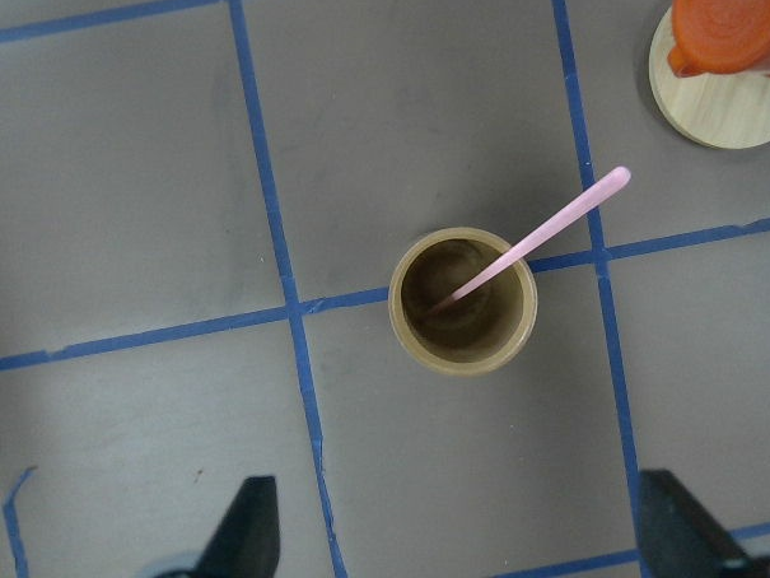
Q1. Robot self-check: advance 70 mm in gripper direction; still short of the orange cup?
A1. Yes

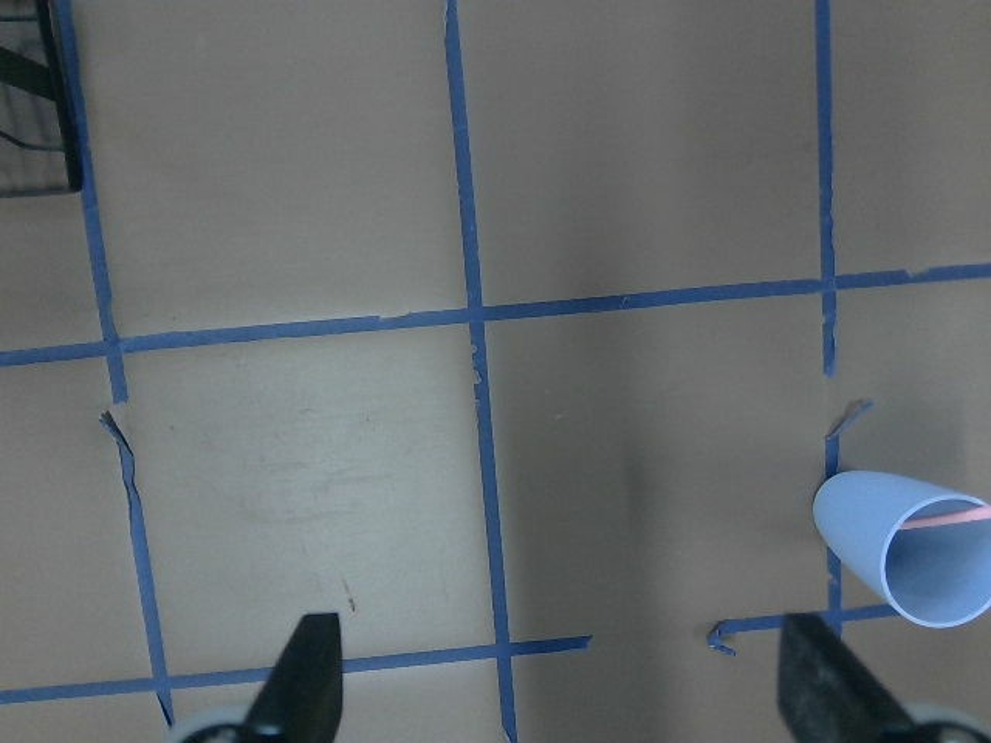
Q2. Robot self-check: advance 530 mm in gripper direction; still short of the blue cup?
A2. No

